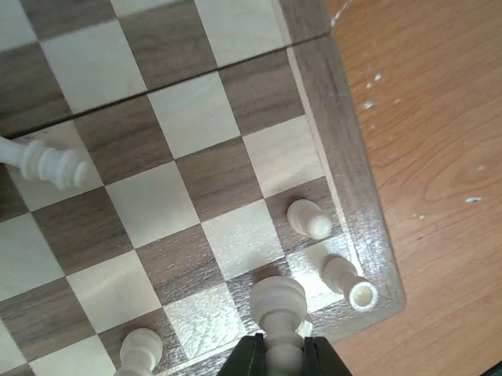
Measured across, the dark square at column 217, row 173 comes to 3.0 centimeters.
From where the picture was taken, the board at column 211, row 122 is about 15.6 centimeters away.
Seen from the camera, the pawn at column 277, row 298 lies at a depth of 10.3 centimeters.
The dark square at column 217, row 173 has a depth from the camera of 16.1 centimeters.
